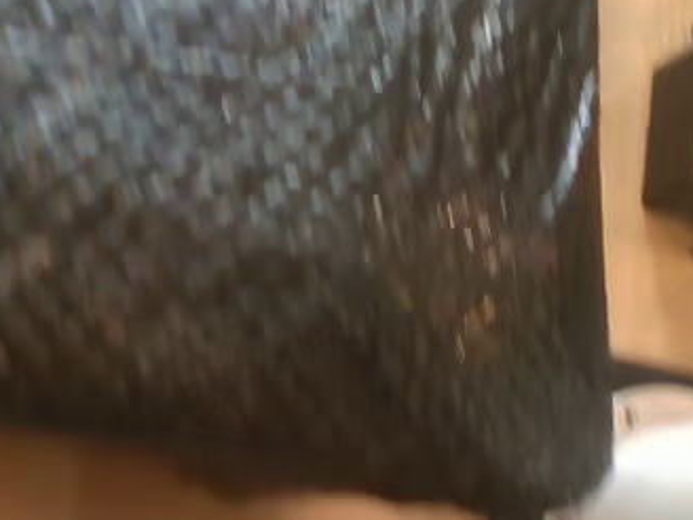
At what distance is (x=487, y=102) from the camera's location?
39.0 cm

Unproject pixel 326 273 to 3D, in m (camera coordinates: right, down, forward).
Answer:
(-0.005, 0.004, 0.341)

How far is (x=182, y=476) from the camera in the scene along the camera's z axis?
0.413m

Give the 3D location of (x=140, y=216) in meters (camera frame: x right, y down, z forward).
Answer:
(-0.052, -0.011, 0.322)

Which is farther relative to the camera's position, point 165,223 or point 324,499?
point 324,499

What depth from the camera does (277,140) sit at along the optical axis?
348mm

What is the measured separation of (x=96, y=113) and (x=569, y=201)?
148 mm

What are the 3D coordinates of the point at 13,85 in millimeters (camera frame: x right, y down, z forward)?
(-82, -43, 318)

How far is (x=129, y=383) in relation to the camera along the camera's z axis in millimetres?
312

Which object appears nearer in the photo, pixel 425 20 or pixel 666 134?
pixel 425 20

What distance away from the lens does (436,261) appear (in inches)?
14.11

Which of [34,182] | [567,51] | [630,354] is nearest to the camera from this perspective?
[34,182]

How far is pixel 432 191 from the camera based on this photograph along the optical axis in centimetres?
36.6

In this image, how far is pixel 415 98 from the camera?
0.376 meters

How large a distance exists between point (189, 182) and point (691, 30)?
0.314m

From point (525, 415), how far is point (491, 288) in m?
0.037

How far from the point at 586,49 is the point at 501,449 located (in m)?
0.145

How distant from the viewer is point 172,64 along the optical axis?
341mm

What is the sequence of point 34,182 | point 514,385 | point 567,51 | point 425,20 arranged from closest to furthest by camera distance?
point 34,182 → point 514,385 → point 425,20 → point 567,51

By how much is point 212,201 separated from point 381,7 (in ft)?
0.297

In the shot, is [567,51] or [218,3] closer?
[218,3]

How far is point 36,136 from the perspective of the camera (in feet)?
1.037

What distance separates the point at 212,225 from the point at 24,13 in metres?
0.071
